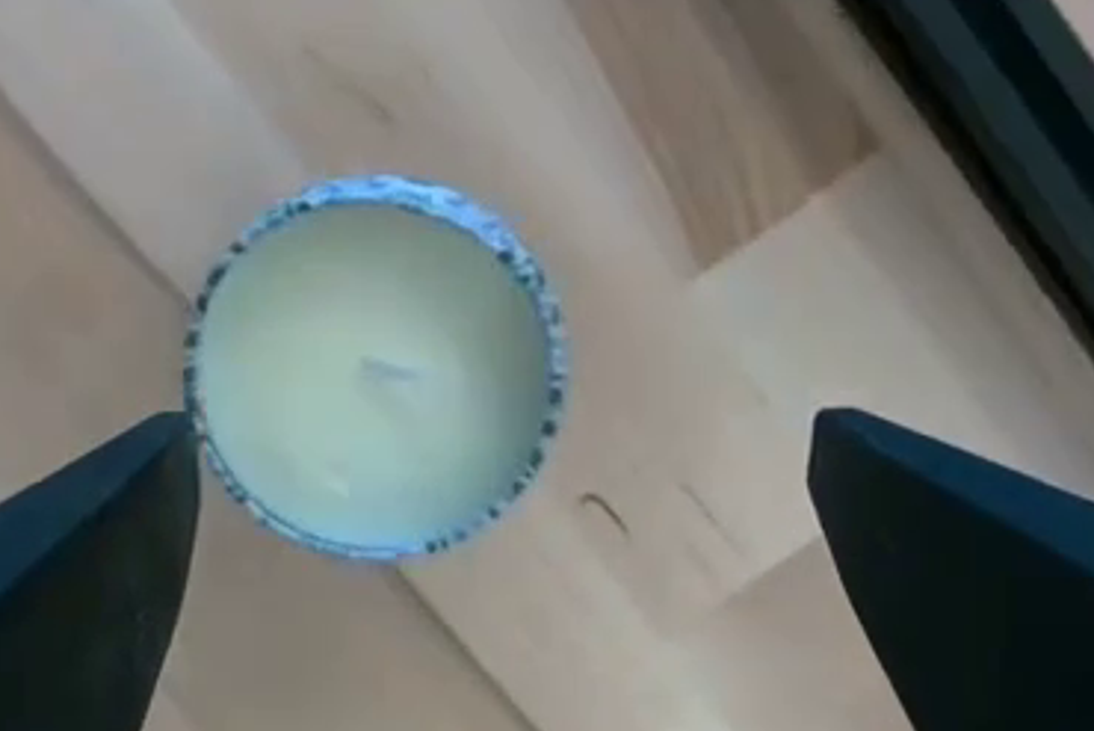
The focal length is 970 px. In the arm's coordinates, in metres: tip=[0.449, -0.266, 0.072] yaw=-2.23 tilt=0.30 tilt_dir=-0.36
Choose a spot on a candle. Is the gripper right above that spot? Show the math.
Candle: at (371, 368)
Going straight down, the gripper lands at: (529, 403)
Error right in the image ~ -0.026 m
Error up in the image ~ 0.005 m
Image right, in the arm's axes = (cos(yaw), sin(yaw)) = (cos(-2.23), sin(-2.23)) = (-0.612, -0.790)
Image up, in the arm's axes = (-sin(yaw), cos(yaw)) = (0.790, -0.612)
Move = error right * image right + error up * image up = -0.026 * (-0.612, -0.790) + 0.005 * (0.790, -0.612) = (0.020, 0.017) m
New position = tip + move = (0.449, -0.266) + (0.020, 0.017) = (0.469, -0.249) m
Length of the move = sqrt(0.020**2 + 0.017**2) = 0.026 m
Lined up (within 0.02 m)? 0.026 >= 0.02, so no
